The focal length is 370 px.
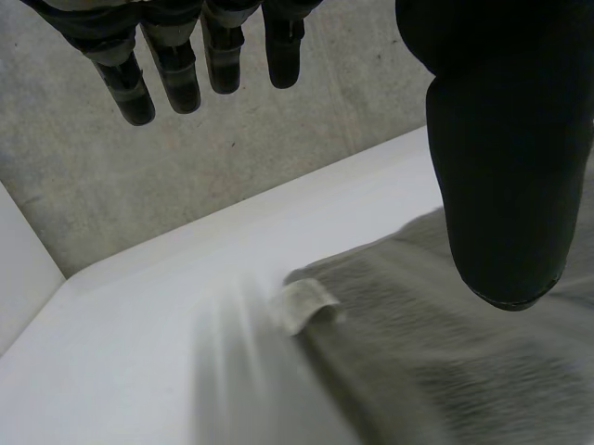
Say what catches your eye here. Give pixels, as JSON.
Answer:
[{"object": "tag", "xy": [306, 307]}]

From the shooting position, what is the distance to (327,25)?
2.071 ft

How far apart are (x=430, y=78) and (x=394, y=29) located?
11.6 cm

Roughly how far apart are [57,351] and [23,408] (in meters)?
0.077

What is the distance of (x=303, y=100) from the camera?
2.154 feet

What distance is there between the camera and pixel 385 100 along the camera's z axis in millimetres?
695

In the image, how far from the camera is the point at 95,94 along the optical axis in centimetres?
57.2

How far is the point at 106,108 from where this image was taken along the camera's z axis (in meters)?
0.581

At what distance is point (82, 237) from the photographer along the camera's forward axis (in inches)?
24.57

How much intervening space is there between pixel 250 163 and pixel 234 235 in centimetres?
20.8

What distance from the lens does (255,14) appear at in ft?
1.960

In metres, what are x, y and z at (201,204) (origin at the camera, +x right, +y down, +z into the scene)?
(-0.174, -0.038, 0.659)

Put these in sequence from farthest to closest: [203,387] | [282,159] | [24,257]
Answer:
[282,159], [24,257], [203,387]

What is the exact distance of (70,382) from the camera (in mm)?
290

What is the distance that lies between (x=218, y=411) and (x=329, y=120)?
568 millimetres

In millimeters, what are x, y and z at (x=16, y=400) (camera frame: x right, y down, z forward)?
(-232, 144, 298)

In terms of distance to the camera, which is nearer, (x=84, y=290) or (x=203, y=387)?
(x=203, y=387)

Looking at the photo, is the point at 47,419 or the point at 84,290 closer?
the point at 47,419
